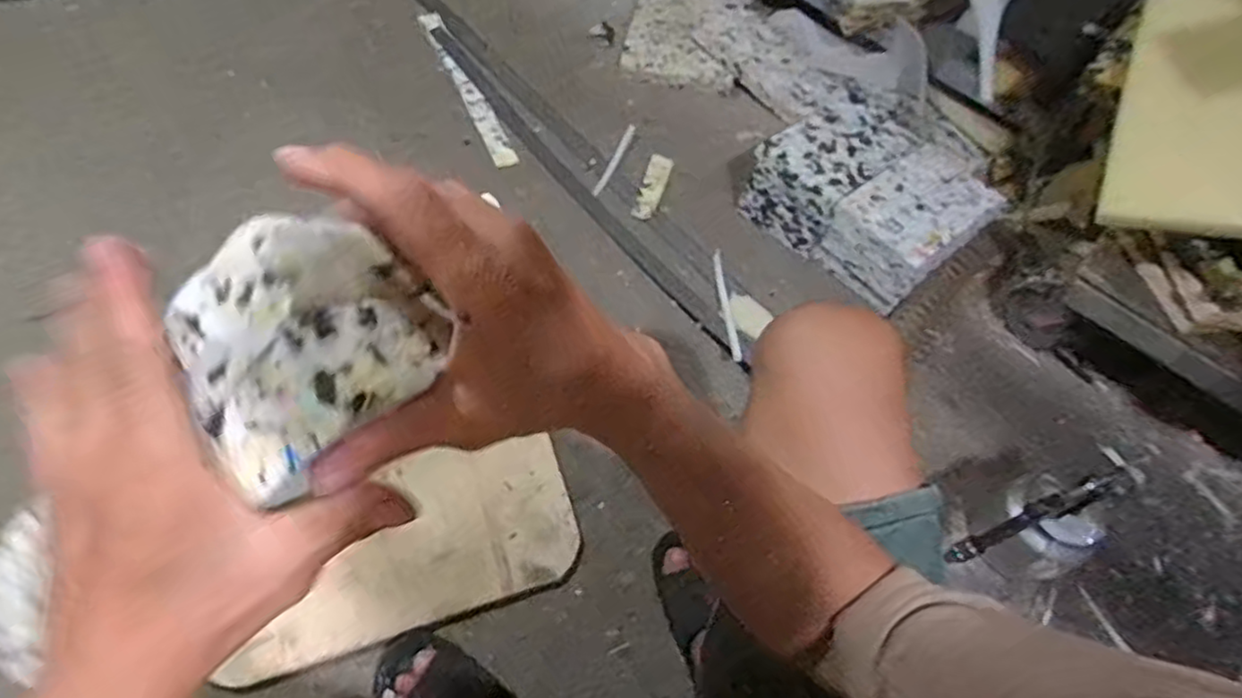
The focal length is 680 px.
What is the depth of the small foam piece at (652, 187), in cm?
112.2
